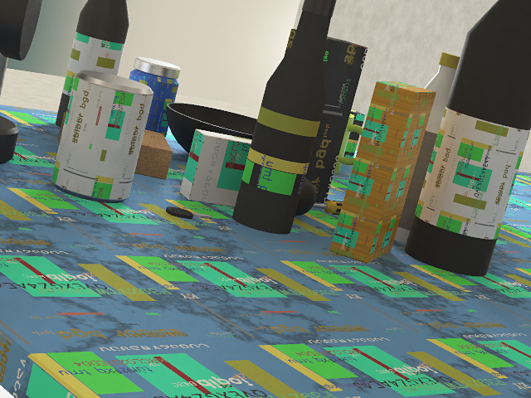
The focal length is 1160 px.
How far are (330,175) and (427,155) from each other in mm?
153

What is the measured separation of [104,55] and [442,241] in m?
0.476

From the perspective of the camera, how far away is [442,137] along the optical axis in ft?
3.828

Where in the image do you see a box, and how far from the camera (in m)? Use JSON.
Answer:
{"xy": [215, 167], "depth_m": 1.177}

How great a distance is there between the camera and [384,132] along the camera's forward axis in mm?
1084

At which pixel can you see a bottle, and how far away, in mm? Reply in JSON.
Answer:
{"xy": [286, 128], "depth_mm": 1104}

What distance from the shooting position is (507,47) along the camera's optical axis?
44.14 inches

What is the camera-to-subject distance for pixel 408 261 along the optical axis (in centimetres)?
116.0

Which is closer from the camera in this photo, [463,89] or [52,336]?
[52,336]

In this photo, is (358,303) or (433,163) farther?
(433,163)

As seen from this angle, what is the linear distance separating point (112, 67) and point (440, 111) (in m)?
0.409

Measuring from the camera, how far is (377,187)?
3.578 ft

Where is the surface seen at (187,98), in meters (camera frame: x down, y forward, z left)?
(-0.612, 7.040, 0.471)

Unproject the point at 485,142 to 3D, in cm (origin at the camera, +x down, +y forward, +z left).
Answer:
(-5.6, 113.8, -21.6)

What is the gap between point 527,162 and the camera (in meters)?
4.683

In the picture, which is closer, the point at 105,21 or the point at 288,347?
the point at 288,347

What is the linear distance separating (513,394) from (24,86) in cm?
521.6

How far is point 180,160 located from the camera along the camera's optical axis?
1386 millimetres

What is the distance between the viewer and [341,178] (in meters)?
1.565
